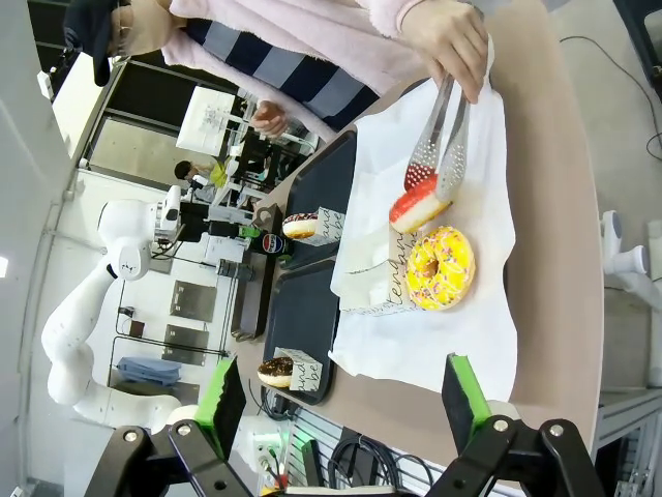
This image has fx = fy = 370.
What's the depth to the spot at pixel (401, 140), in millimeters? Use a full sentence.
From where the picture was taken, the spot at pixel (401, 140) is about 539 millimeters away.
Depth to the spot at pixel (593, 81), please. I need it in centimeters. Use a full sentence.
Relative to the camera, the spot at pixel (593, 81) sits at a depth of 115.0 centimeters.
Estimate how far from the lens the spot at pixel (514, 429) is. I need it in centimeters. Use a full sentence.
From the viewpoint of this photo, the spot at pixel (514, 429) is 8.5 centimeters away.
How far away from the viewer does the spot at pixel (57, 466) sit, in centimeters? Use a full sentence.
The distance between the lens and the spot at pixel (57, 466) is 320.3 centimeters.
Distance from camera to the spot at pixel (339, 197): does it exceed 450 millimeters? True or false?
True.
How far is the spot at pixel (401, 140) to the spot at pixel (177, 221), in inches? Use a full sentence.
A string stretched from the spot at pixel (401, 140) to the spot at pixel (177, 221) would measure 18.7 inches.
